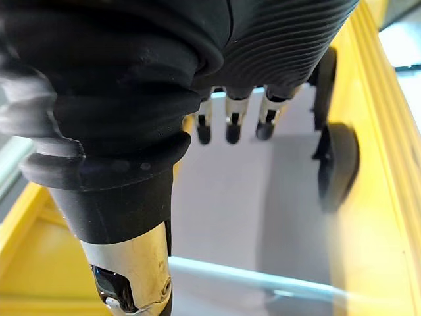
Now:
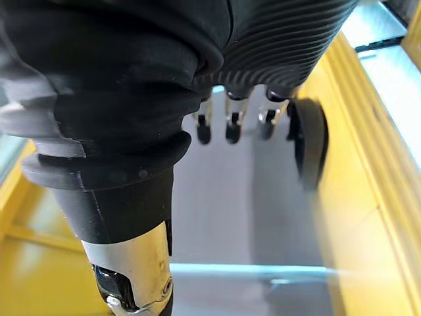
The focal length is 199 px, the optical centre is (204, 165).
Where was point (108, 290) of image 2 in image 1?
on the gripper
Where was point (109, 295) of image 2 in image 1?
on the gripper
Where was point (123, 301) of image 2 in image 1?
on the gripper
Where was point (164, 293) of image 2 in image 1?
on the gripper
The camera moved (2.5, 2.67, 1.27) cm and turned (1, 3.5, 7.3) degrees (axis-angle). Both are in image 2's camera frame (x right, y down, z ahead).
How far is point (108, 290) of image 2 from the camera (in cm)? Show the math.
Match in image 1: it moves with the camera, so can't triangulate
Estimated depth ≈ 8.6 cm
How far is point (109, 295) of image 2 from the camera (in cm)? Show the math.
Match in image 1: it moves with the camera, so can't triangulate
Estimated depth ≈ 8.6 cm
